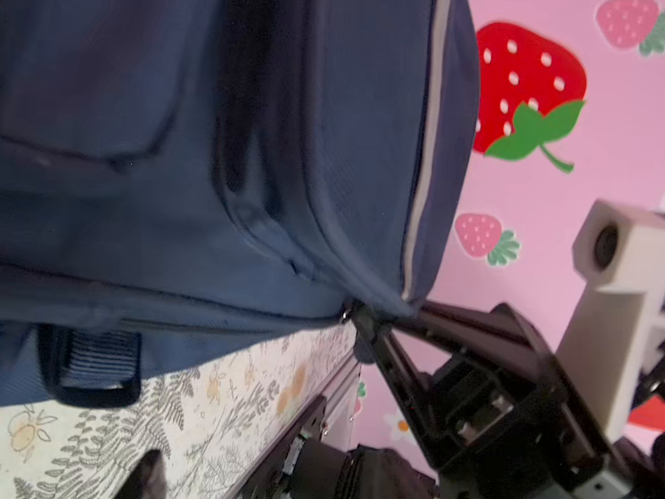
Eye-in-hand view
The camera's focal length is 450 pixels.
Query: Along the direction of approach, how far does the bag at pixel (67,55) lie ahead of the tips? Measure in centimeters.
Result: 2.0
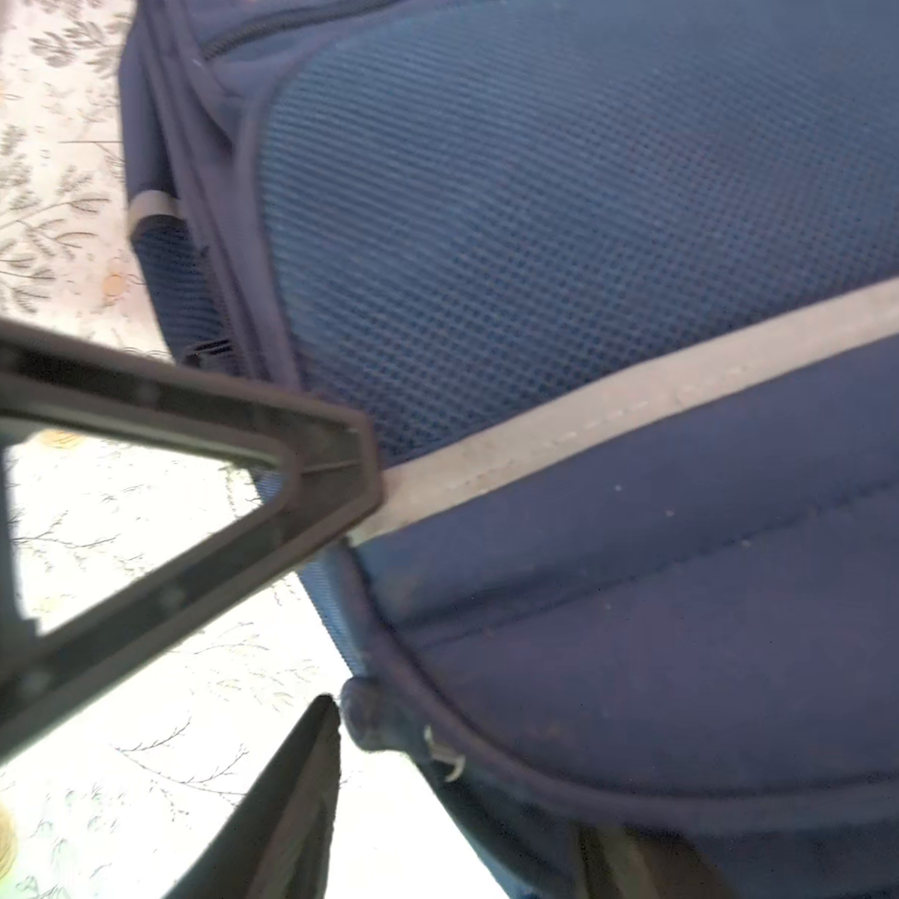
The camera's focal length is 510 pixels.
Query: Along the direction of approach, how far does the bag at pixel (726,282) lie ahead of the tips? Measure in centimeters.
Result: 2.1
